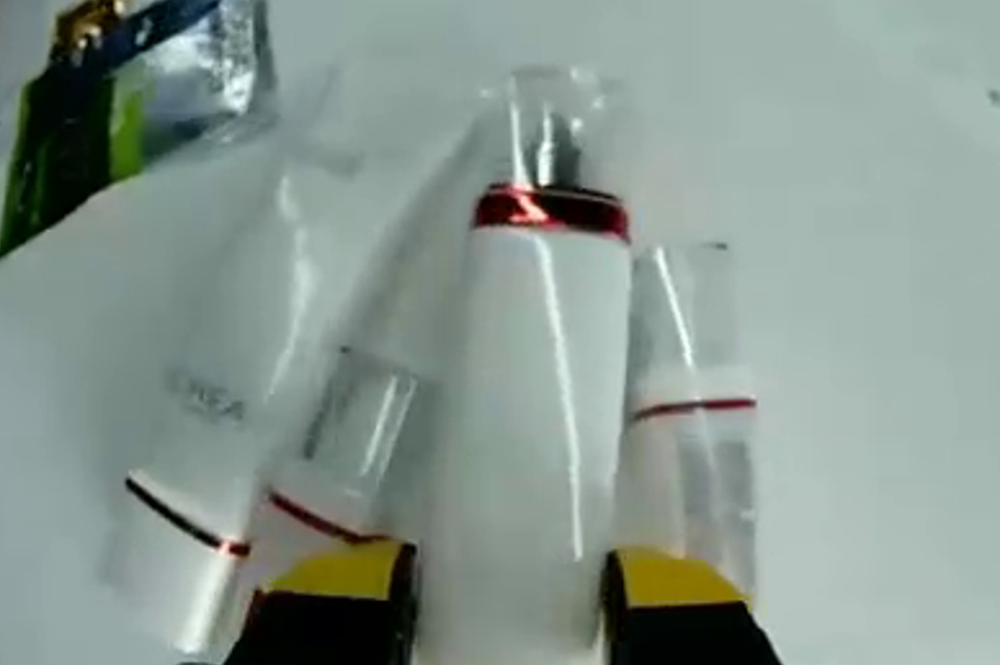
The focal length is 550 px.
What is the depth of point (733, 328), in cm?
14.5
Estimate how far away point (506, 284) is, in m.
0.106
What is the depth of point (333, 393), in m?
0.127
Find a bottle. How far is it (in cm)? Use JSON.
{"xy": [524, 449], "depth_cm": 9.5}
